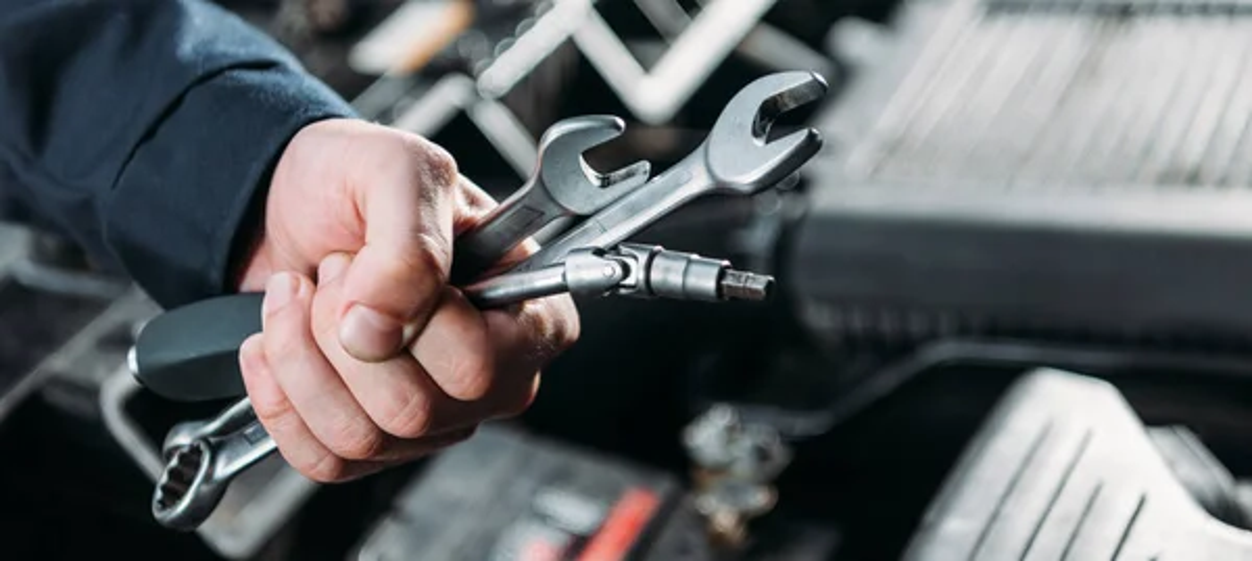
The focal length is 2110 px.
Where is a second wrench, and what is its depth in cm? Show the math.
Location: (549, 192)
Edge pixels: (453, 272), (624, 128)
Size in pixels = sqrt((624 - 453)^2 + (272 - 128)^2) = 224 px
Real size ≈ 6.5 cm
Distance = focal length * real size / size in pixels = 2110 * 6.5 / 224 = 61.2 cm
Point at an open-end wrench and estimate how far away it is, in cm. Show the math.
Location: (602, 230)
Edge pixels: (176, 436), (814, 136)
Size in pixels = sqrt((814 - 176)^2 + (436 - 136)^2) = 705 px
Real size ≈ 19.9 cm
Distance = focal length * real size / size in pixels = 2110 * 19.9 / 705 = 59.6 cm
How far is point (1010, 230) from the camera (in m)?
0.90
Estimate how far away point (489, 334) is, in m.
0.64
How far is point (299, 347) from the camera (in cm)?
64.8
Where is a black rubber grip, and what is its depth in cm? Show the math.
Location: (197, 349)
Edge pixels: (140, 382), (263, 297)
Size in pixels = sqrt((263 - 140)^2 + (382 - 297)^2) = 150 px
Real size ≈ 4.8 cm
Distance = focal length * real size / size in pixels = 2110 * 4.8 / 150 = 67.5 cm
